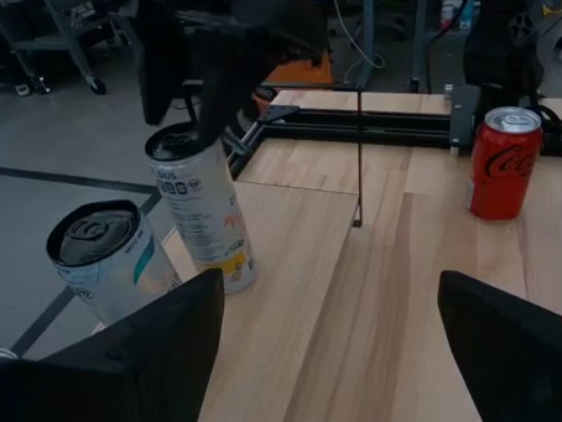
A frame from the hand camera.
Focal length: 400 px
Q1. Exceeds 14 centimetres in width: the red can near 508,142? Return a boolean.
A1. false

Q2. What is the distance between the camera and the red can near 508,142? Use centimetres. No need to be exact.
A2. I'd estimate 41 centimetres.

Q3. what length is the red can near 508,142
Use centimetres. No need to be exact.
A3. Looks like 13 centimetres.

